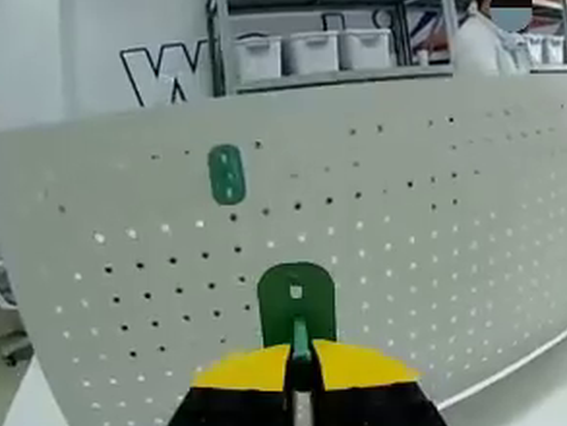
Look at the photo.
Query: Going by depth from the camera, is the spot at pixel (387,22) the nearer one relative to the spot at pixel (95,152)? True or false?
Result: False.
Query: Going by depth from the camera, is the spot at pixel (287,246) the nearer one relative to the spot at pixel (542,10)? True or false?
Result: True.
Query: Going by depth from the camera, is the spot at pixel (175,51) the nearer one relative to the spot at pixel (211,235)? True or false?
Result: False.
Query: Estimate, in the real 3D scene, the distance from the spot at pixel (287,246) to the spot at pixel (175,51). Tell me briefly.
Result: About 2.52 m, straight-line.
Query: what depth is the spot at pixel (148,26) at
Tell me briefly.
Result: Around 2.40 m.
